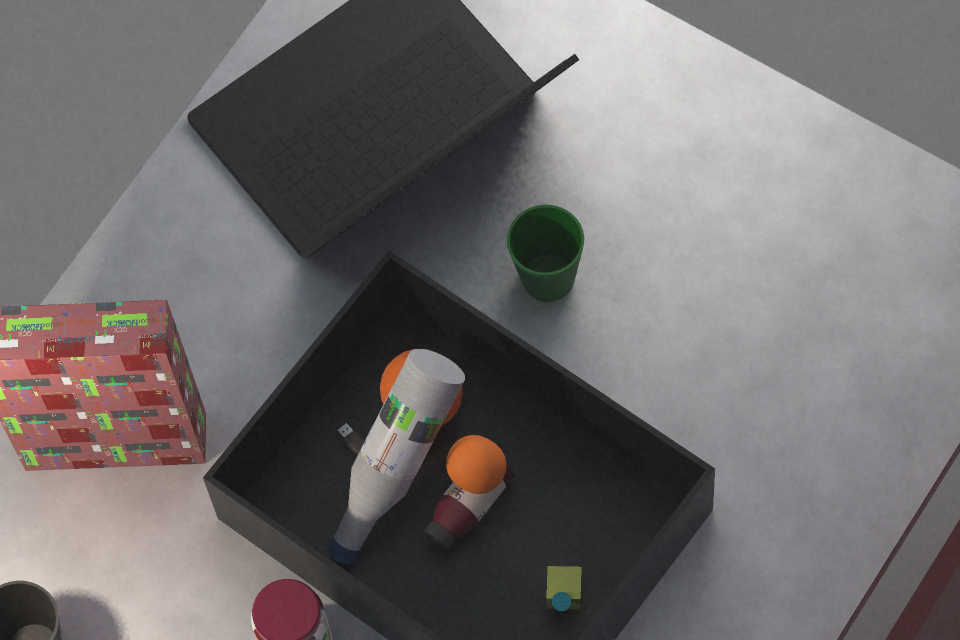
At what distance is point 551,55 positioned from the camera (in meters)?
3.465

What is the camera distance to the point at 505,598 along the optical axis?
10.583 feet

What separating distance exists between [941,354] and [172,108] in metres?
1.477

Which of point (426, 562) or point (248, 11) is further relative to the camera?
point (248, 11)

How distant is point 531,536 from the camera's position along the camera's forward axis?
127.95 inches

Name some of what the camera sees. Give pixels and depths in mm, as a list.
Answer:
- laptop (360, 111): 3436 mm
- box (98, 387): 3104 mm

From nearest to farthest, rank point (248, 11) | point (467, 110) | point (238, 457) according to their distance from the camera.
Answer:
1. point (238, 457)
2. point (467, 110)
3. point (248, 11)

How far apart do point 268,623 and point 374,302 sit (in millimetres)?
366

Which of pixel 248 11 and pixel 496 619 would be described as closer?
pixel 496 619

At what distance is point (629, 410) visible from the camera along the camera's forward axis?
330.1 cm

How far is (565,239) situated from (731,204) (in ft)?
0.616

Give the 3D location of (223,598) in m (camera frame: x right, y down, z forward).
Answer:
(-0.257, 0.279, 3.243)

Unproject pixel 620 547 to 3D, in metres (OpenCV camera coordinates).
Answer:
(0.141, 0.228, 3.241)

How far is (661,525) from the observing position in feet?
10.656

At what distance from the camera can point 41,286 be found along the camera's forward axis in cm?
434.4

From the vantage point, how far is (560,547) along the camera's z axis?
3.244m

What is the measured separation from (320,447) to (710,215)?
0.476 meters

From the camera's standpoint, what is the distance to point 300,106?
3.443 metres
